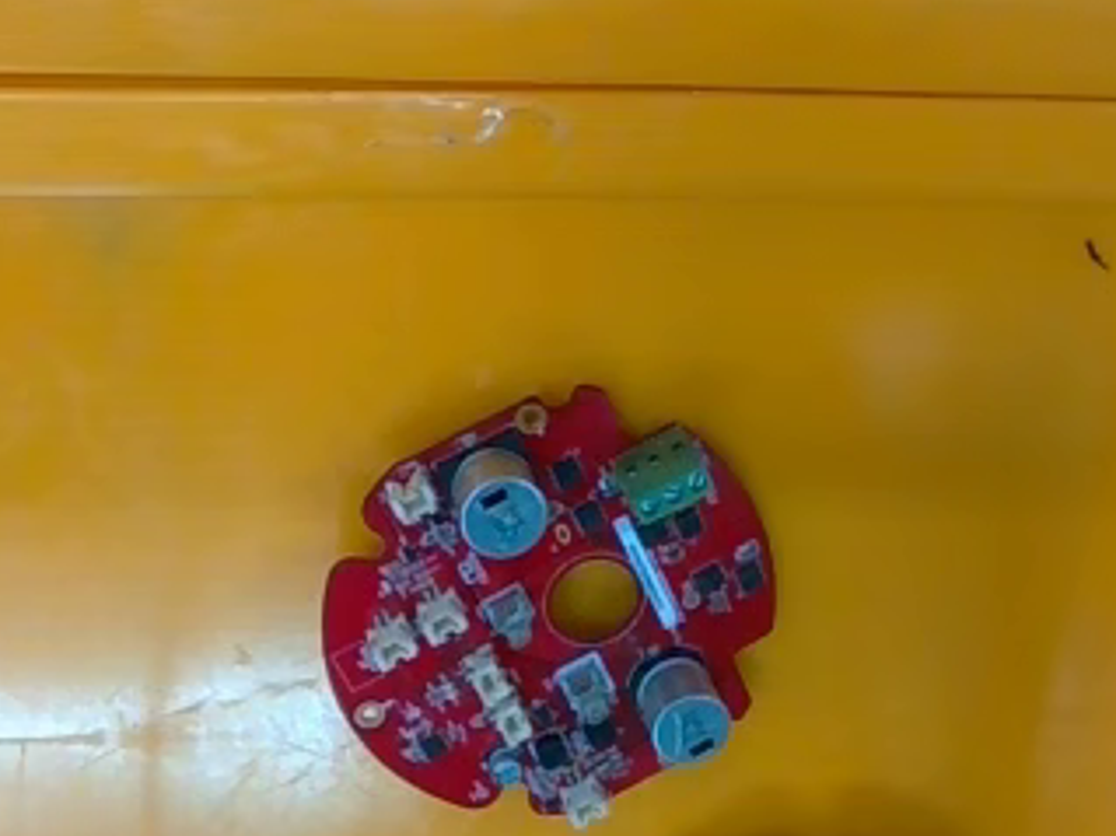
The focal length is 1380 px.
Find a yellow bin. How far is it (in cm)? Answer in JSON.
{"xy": [1054, 106], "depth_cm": 18.8}
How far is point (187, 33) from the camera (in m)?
0.17
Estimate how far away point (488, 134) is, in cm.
18.3
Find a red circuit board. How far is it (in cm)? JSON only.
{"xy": [414, 648], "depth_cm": 26.9}
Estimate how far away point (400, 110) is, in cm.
18.1
